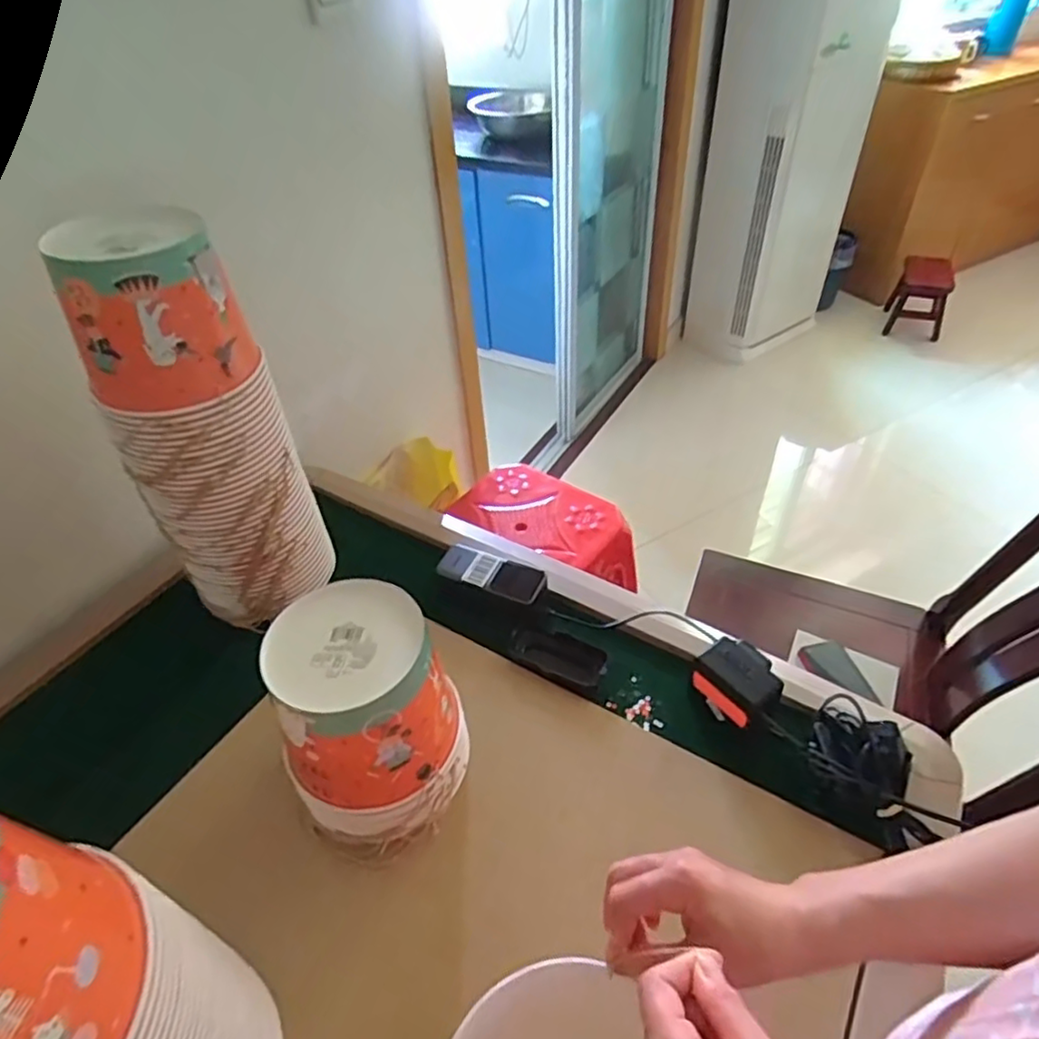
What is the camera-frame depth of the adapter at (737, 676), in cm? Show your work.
Edges: (705, 650), (766, 712)
Physical size across the line of sight ≈ 8.7 cm
Apparent size = sqrt((766 - 705)^2 + (712 - 650)^2) = 87 px
Focal length ≈ 650 px
Distance from the camera = focal length * physical size / apparent size = 650 * 8.7 / 87 = 65.0 cm
